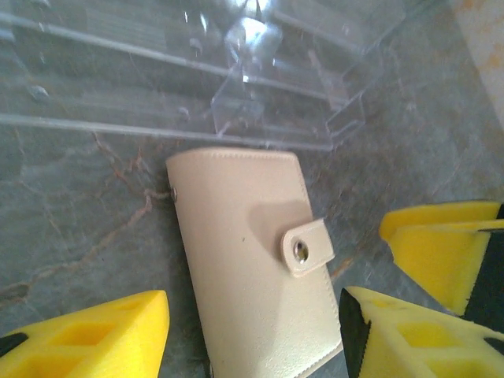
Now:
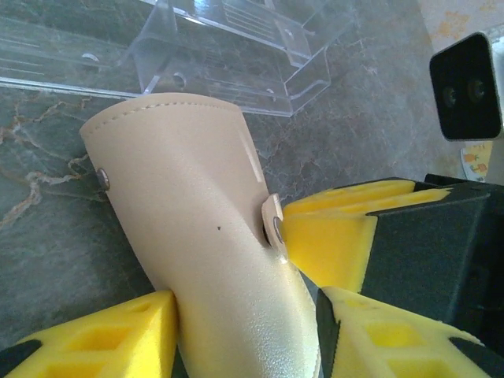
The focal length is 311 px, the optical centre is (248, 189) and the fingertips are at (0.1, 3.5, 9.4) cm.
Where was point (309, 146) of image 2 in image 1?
[348, 175]
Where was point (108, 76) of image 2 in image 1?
[194, 123]
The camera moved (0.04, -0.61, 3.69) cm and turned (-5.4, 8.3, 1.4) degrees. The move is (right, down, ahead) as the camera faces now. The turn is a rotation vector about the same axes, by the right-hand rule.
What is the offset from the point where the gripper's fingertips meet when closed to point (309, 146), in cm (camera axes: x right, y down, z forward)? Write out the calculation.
Match in image 1: (348, 175)
Lens distortion: small
Corrected for the turn = (348, 175) rotated by (5.4, -8.3, -1.4) degrees = (300, 145)
Shift in x = 300 − 309 = -9 px, too small to triangulate
Depth ≈ 19.8 cm
Right of the camera = (x − centre x) × depth / focal length = (309 − 248) × 19.8 / 311 = 3.9 cm
Down from the camera = (y − centre y) × depth / focal length = (146 − 189) × 19.8 / 311 = -2.7 cm
Offset = (right, down, depth) − fingertips = (3.9, -2.7, 19.8) − (0.1, 3.5, 9.4) = (3.8, -6.2, 10.4) cm
Between the fingers? no
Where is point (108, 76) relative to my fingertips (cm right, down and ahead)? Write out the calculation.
Match in image 1: (194, 123)
Lens distortion: small
Corrected for the turn = (194, 123) rotated by (5.4, -8.3, -1.4) degrees = (142, 90)
Shift in x = 142 − 108 = 34 px
Pixels from centre = 142 − 248 = -106 px
Depth = (focal length × move right − pixels from centre × move ahead) / shift = (311 × 0.04 − (-106) × 3.69) / 34 = (12.44 − (-391.14)) / 34 = 403.58 / 34 = 11.9 cm
Right of the camera = (x − centre x) × depth / focal length = (108 − 248) × 11.9 / 311 = -5.4 cm
Down from the camera = (y − centre y) × depth / focal length = (76 − 189) × 11.9 / 311 = -4.3 cm
Offset = (right, down, depth) − fingertips = (-5.4, -4.3, 11.9) − (0.1, 3.5, 9.4) = (-5.5, -7.8, 2.5) cm
Between the fingers? no
